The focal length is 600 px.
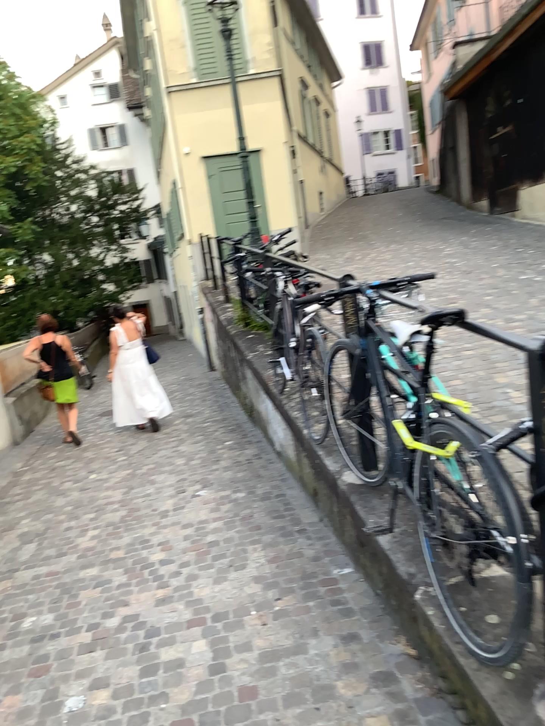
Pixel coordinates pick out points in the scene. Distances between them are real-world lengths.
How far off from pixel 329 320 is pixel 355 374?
1.22ft

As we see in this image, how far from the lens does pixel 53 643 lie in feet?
9.43

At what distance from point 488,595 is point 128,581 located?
2115mm

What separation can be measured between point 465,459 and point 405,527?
46cm

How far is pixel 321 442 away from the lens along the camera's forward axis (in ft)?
11.3

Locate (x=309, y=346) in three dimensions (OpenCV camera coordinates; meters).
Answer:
(0.20, -0.08, 3.42)

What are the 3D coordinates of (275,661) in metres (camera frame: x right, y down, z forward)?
(0.01, 1.21, 2.44)

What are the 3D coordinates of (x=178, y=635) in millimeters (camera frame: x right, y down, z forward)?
(-431, 1250, 2748)

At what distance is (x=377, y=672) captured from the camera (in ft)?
7.48

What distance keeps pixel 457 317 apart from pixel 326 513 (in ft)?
6.73

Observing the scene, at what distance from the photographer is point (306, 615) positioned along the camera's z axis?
8.99 ft

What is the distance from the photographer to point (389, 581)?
240 centimetres

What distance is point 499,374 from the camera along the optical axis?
14.2 ft

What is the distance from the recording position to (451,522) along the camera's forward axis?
195 centimetres

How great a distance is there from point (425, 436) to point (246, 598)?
1.43m

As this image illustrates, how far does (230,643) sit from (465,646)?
117 centimetres

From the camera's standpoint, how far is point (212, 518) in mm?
4141

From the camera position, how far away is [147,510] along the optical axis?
4.53m
